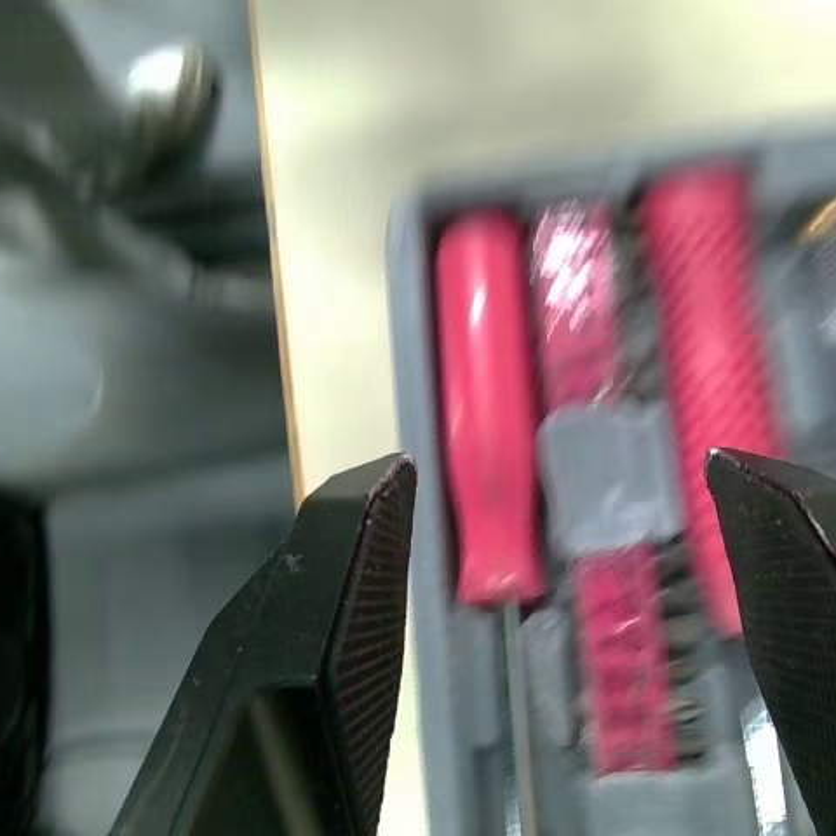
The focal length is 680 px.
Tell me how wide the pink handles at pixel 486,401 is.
about 2.3 cm

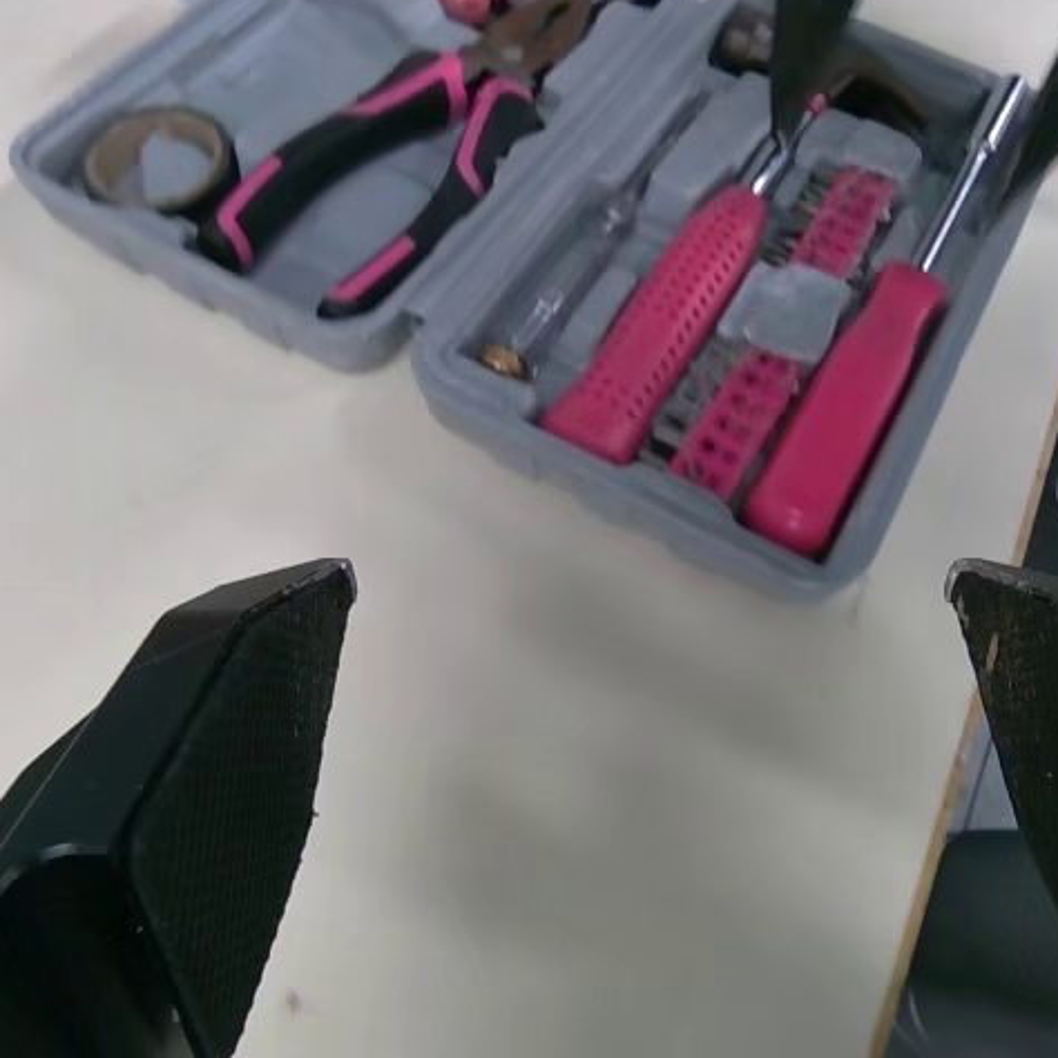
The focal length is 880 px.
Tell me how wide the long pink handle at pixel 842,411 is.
about 2.1 cm

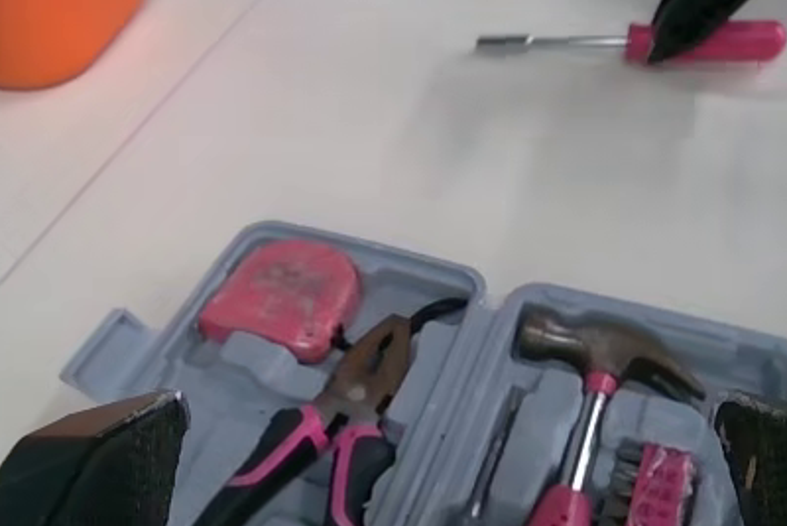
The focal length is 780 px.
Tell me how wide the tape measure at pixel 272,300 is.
about 5.9 cm

